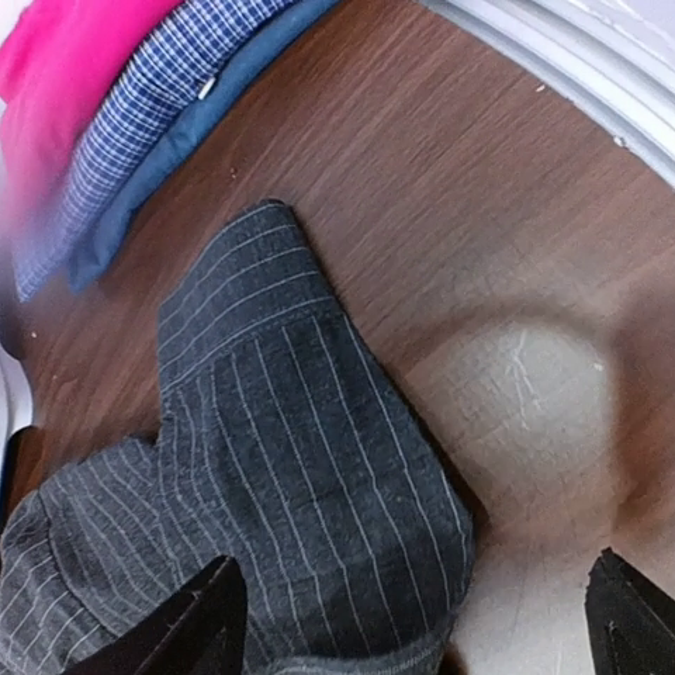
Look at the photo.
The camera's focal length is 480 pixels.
**how much distance between gripper fingers and the blue checked shirt located at x=187, y=49
[1] 9 in
[2] 18 in**
[1]

**how much distance between gripper fingers and the pink garment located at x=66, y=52
[1] 10 in
[2] 44 in
[3] 21 in
[4] 5 in**
[1]

**how much distance between gripper fingers and the cloth located at x=291, y=464
[1] 2 in
[2] 5 in
[3] 3 in
[4] 1 in**
[3]

